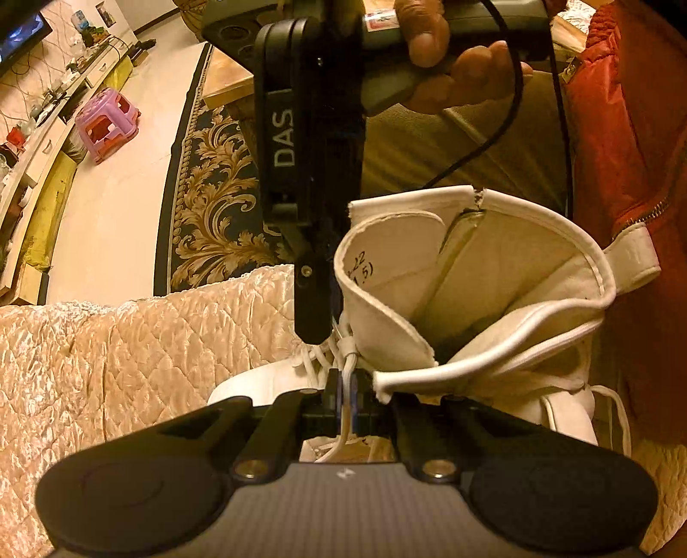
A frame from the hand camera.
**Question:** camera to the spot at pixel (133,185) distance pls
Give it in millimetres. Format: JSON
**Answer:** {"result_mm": 1054}

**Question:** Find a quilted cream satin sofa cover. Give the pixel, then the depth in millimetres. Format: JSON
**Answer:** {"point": [129, 352], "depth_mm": 345}

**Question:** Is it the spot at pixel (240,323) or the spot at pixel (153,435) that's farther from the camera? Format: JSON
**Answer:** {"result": "spot at pixel (240,323)"}

